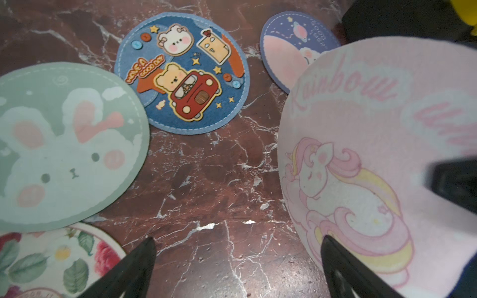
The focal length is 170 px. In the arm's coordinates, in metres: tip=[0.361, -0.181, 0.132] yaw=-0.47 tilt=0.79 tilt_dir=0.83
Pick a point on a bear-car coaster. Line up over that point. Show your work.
Bear-car coaster: at (181, 61)
Spot straight below the gripper: (212, 220)
Offset right in the image ~ -0.054 m
Offset up in the image ~ 0.200 m
Image right, in the arm's axes = (cos(yaw), sin(yaw)) = (cos(-0.47), sin(-0.47)) = (0.892, -0.453)
Image up, in the arm's axes = (-sin(yaw), cos(yaw)) = (0.453, 0.892)
Move = offset right * image right + offset up * image up = -0.054 * (0.892, -0.453) + 0.200 * (0.453, 0.892) = (0.042, 0.203) m
Goal = tip + move = (0.361, -0.181) + (0.042, 0.203) = (0.403, 0.022) m
Length of the move = sqrt(0.042**2 + 0.203**2) = 0.207 m
Lined up to begin with (within 0.02 m)? 0.207 >= 0.02, so no
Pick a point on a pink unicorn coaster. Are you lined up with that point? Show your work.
Pink unicorn coaster: at (380, 111)
Spot straight below the gripper: (212, 220)
Offset right in the image ~ 0.071 m
Offset up in the image ~ 0.066 m
Image right, in the arm's axes = (cos(yaw), sin(yaw)) = (cos(-0.47), sin(-0.47)) = (0.892, -0.453)
Image up, in the arm's axes = (-sin(yaw), cos(yaw)) = (0.453, 0.892)
Move = offset right * image right + offset up * image up = 0.071 * (0.892, -0.453) + 0.066 * (0.453, 0.892) = (0.093, 0.027) m
Goal = tip + move = (0.361, -0.181) + (0.093, 0.027) = (0.454, -0.154) m
Length of the move = sqrt(0.093**2 + 0.027**2) = 0.097 m
Lined up (within 0.02 m)? 0.097 >= 0.02, so no
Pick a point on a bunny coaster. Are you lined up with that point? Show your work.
Bunny coaster: at (295, 38)
Spot straight below the gripper: (212, 220)
Offset right in the image ~ 0.136 m
Offset up in the image ~ 0.286 m
Image right, in the arm's axes = (cos(yaw), sin(yaw)) = (cos(-0.47), sin(-0.47)) = (0.892, -0.453)
Image up, in the arm's axes = (-sin(yaw), cos(yaw)) = (0.453, 0.892)
Move = offset right * image right + offset up * image up = 0.136 * (0.892, -0.453) + 0.286 * (0.453, 0.892) = (0.251, 0.194) m
Goal = tip + move = (0.361, -0.181) + (0.251, 0.194) = (0.612, 0.013) m
Length of the move = sqrt(0.251**2 + 0.194**2) = 0.317 m
Lined up (within 0.02 m)? 0.317 >= 0.02, so no
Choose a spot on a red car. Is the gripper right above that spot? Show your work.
Red car: at (197, 89)
Spot straight below the gripper: (212, 220)
Offset right in the image ~ -0.028 m
Offset up in the image ~ 0.162 m
Image right, in the arm's axes = (cos(yaw), sin(yaw)) = (cos(-0.47), sin(-0.47)) = (0.892, -0.453)
Image up, in the arm's axes = (-sin(yaw), cos(yaw)) = (0.453, 0.892)
Move = offset right * image right + offset up * image up = -0.028 * (0.892, -0.453) + 0.162 * (0.453, 0.892) = (0.048, 0.157) m
Goal = tip + move = (0.361, -0.181) + (0.048, 0.157) = (0.409, -0.024) m
Length of the move = sqrt(0.048**2 + 0.157**2) = 0.164 m
Lined up (within 0.02 m)? 0.164 >= 0.02, so no
